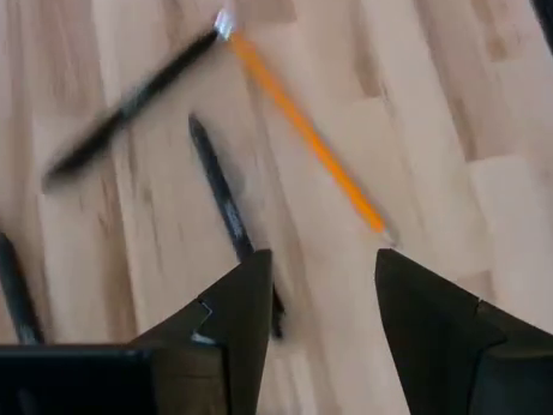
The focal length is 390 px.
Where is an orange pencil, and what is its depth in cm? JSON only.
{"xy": [244, 50], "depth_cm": 25.4}
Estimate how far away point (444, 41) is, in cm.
27.3
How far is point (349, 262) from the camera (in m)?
0.233
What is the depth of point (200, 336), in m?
0.060
